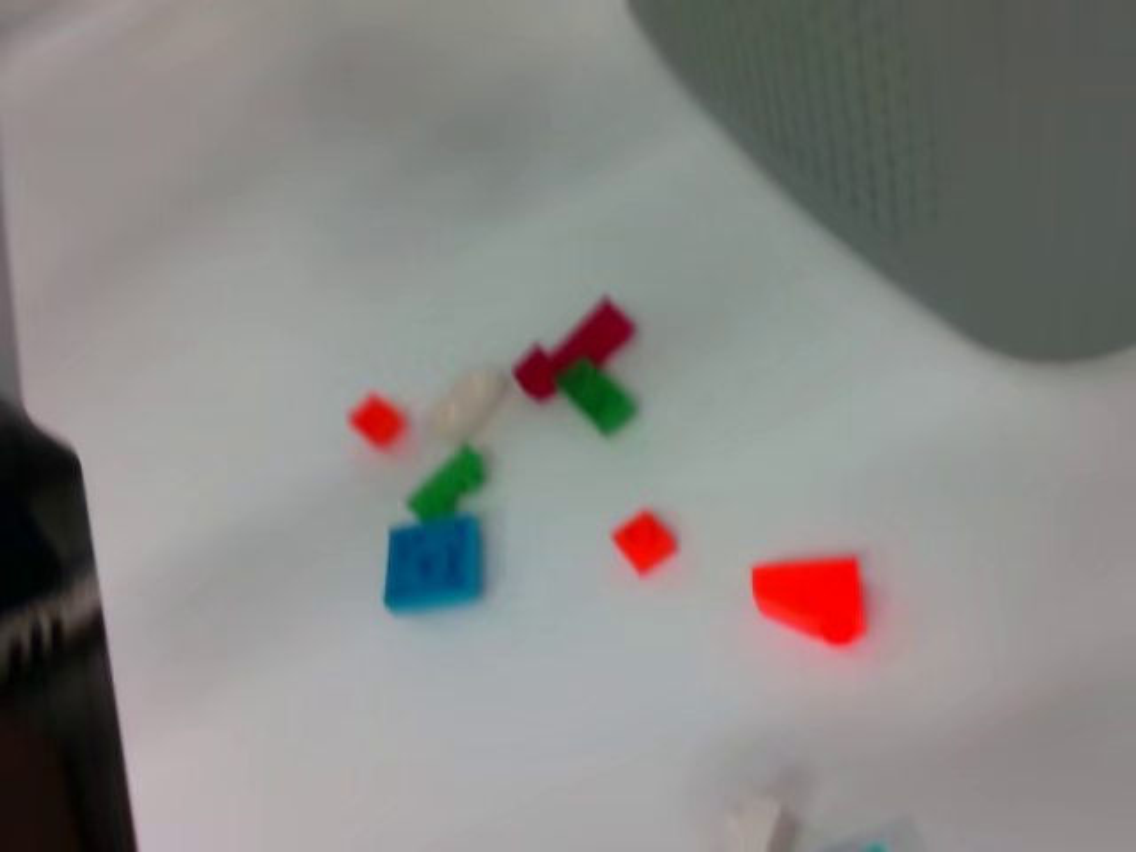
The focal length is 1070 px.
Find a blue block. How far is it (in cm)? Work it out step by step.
Location: (435, 554)
Endpoints: (387, 568), (480, 557)
Size in the image = sqrt((480 - 387)**2 + (568 - 557)**2) = 94 px
True size ~ 3.4 cm
Distance = focal length * true size / size in the image = 1070 * 3.4 / 94 = 38.7 cm
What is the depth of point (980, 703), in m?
0.31
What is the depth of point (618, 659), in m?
0.35
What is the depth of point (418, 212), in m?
0.52
